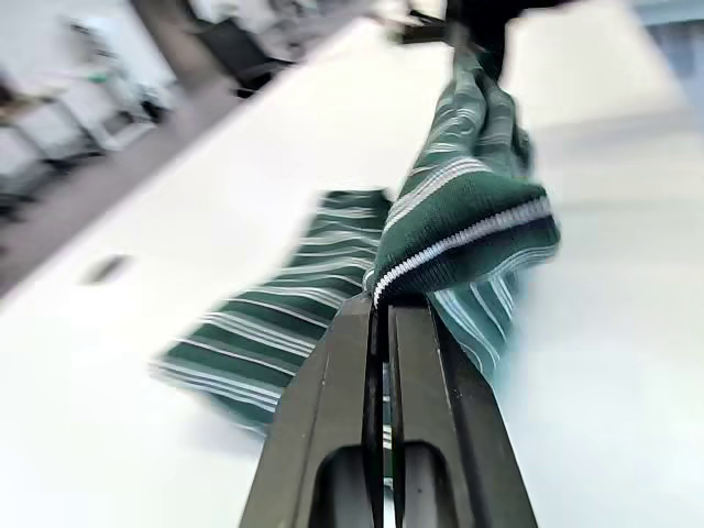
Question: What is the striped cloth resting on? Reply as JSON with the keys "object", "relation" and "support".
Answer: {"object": "striped cloth", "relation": "on", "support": "white table"}

Question: i need the depth for the spot at (462, 226)
Answer: ~3.1 inches.

Question: What's the range from the camera to the spot at (653, 466)?
Answer: ~6.0 inches.

Question: Estimate the distance from the camera to the spot at (326, 243).
Answer: ~11.7 inches.

Question: What's the distance from my viewpoint to the spot at (617, 484)?
Answer: ~6.0 inches.

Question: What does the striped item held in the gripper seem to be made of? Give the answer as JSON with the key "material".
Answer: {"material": "knit fabric"}

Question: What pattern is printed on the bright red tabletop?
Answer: The tabletop is plain white, not red.

